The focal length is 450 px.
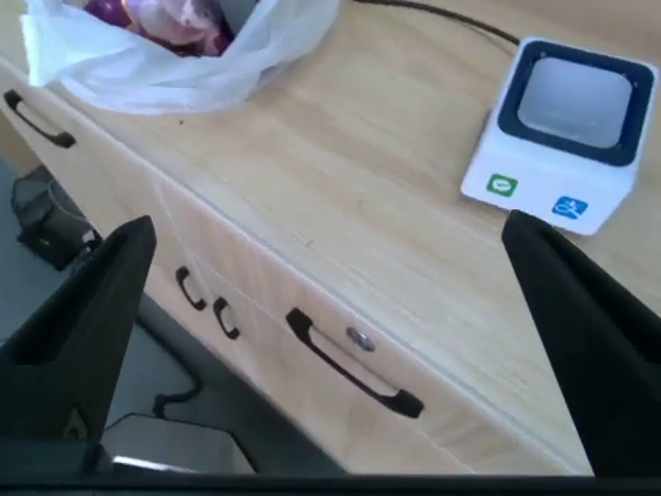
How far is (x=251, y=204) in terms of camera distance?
1.138 ft

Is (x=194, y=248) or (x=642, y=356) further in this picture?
(x=194, y=248)

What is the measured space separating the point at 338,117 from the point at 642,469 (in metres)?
0.359

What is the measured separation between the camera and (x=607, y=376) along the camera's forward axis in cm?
8.3

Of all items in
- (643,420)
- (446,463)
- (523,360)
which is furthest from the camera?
(446,463)

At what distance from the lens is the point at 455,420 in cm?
33.4

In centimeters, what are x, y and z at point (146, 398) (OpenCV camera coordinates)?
(-47.9, 39.2, 113.0)

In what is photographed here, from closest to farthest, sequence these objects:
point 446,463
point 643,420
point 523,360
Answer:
1. point 643,420
2. point 523,360
3. point 446,463

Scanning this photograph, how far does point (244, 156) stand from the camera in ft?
1.221

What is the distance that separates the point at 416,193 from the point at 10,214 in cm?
148.7

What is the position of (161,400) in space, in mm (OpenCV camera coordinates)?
(-435, 392, 1122)

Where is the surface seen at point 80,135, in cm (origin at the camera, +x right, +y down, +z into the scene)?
(-25.4, -11.4, 43.6)

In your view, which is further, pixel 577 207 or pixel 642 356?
pixel 577 207

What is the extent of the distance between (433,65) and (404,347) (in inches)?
11.13

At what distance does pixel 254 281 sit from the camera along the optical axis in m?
0.401

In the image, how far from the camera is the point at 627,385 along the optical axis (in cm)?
7.8

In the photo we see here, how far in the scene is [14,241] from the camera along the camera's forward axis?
1.317 meters

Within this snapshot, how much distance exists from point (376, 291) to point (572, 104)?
0.190m

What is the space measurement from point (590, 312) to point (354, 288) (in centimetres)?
22.8

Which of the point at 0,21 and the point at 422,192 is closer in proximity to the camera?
the point at 422,192

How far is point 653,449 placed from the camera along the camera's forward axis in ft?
0.241

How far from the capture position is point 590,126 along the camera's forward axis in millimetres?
318

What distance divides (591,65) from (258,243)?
0.264 meters
